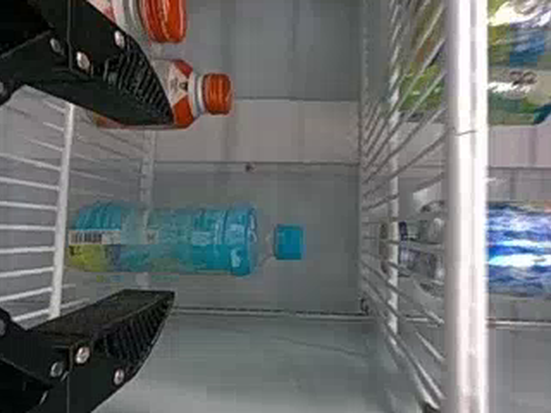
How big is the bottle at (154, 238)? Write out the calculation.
Actual span ≈ 20.1 cm
Edge pixels: (70, 236), (302, 242)
Apparent span = √((302 − 70)² + (242 − 236)²) = 232 px
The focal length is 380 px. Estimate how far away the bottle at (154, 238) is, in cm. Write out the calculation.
Distance = focal length × actual span / apparent span = 380 × 20.1 / 232 = 32.9 cm
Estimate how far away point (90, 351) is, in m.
0.119
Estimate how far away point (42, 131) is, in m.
0.390
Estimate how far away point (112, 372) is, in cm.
13.0
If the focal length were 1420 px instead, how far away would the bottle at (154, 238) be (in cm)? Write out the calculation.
Distance = focal length × actual span / apparent span = 1420 × 20.1 / 232 = 123.0 cm
